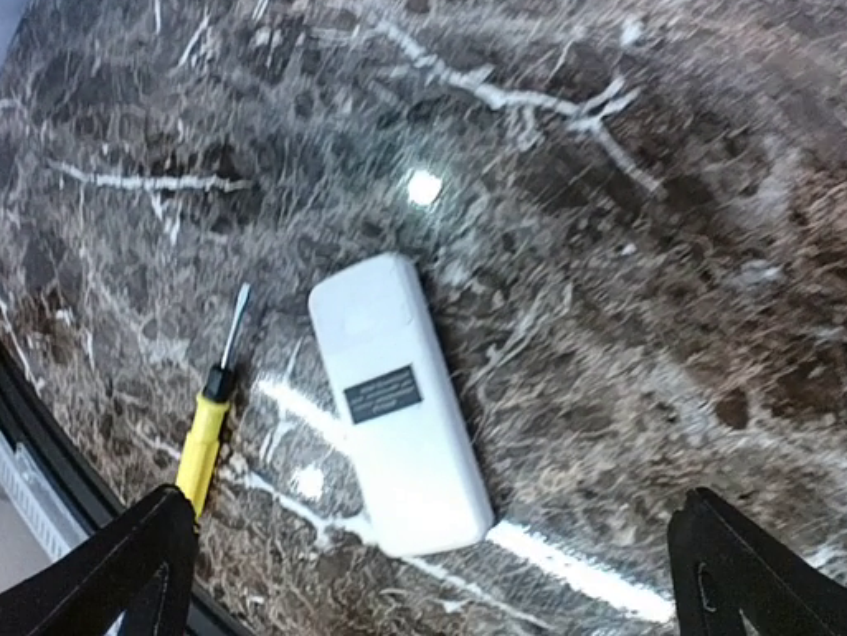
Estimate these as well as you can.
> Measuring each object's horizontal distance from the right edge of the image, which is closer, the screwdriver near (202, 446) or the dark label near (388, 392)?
The dark label
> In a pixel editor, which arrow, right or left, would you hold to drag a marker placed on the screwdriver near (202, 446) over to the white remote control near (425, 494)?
Right
